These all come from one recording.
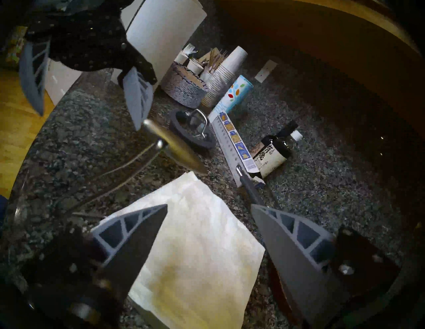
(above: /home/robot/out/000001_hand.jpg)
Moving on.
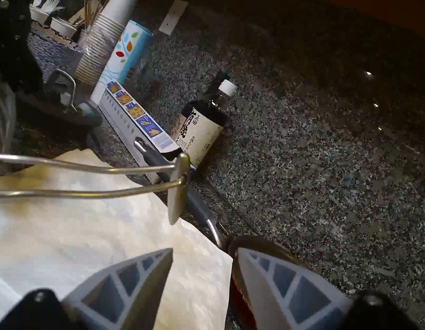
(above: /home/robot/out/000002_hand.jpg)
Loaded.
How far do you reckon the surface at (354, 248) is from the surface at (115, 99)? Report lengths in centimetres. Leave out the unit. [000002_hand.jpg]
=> 53.3
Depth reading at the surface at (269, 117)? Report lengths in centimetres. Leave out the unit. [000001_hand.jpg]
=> 65.0
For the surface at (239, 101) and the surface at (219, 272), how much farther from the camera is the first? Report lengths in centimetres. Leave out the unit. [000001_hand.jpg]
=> 42.6
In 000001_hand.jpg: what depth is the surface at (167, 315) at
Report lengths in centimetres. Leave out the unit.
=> 12.8
